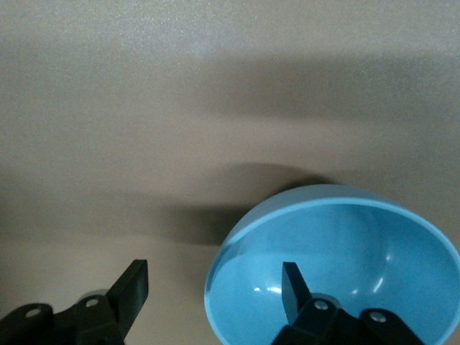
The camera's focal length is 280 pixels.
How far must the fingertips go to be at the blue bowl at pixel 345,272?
9.6 centimeters

